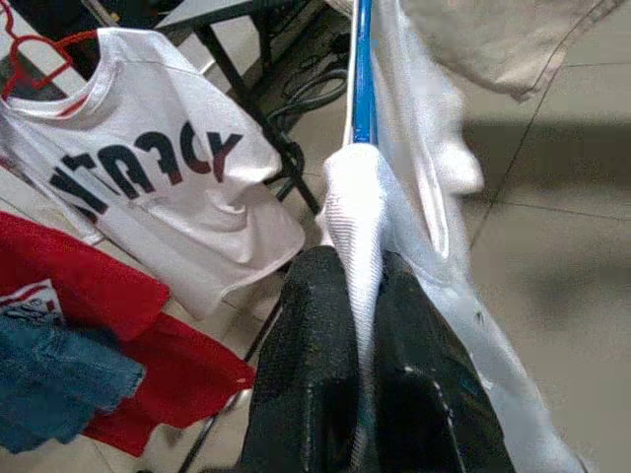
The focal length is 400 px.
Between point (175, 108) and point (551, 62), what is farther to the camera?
point (175, 108)

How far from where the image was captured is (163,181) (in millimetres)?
731

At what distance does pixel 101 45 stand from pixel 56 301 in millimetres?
361

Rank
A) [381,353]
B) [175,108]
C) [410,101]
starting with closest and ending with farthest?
[381,353]
[410,101]
[175,108]

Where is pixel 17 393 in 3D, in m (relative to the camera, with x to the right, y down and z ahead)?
(-0.410, 0.211, 0.542)

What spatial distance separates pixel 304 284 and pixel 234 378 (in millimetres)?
851

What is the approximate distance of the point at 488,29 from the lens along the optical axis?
0.441 meters

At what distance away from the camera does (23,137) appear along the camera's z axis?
617mm

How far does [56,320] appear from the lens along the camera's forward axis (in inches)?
22.33

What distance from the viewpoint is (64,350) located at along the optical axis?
1.636 ft

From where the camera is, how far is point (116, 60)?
574mm

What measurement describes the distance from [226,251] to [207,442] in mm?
510

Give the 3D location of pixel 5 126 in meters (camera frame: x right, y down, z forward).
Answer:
(-0.476, -0.170, 0.604)

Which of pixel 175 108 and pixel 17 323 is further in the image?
pixel 175 108

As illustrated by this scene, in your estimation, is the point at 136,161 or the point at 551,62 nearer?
the point at 551,62

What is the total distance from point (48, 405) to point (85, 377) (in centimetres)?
12.3

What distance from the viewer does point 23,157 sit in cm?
63.6

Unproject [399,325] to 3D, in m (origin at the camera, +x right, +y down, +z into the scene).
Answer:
(0.013, 0.014, 0.063)

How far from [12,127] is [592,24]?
78.4 centimetres

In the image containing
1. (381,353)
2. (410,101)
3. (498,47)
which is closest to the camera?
(381,353)

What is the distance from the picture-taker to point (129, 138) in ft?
2.157

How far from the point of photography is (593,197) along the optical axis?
93.7cm
